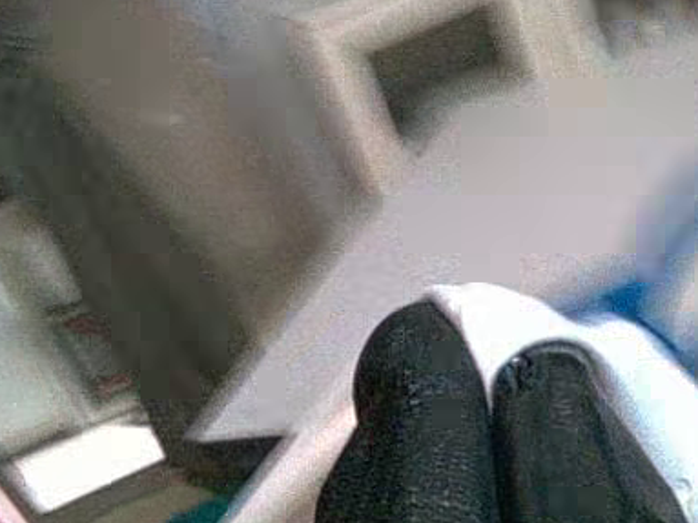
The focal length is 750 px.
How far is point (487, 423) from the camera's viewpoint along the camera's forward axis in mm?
72

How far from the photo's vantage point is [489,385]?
0.077 m

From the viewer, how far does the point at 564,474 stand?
0.061 metres

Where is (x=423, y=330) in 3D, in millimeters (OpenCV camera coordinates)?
(8, 8, 81)

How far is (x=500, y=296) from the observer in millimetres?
87

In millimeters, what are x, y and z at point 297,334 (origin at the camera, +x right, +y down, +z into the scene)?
(-39, 56, 568)

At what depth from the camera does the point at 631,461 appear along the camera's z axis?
6.3cm

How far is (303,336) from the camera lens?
0.558 meters

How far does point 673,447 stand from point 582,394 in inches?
1.24

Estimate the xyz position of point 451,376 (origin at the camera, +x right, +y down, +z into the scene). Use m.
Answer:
(0.010, 0.012, 0.075)

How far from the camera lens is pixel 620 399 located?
8.9cm

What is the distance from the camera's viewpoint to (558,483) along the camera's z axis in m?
0.061

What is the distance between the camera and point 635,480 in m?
0.061
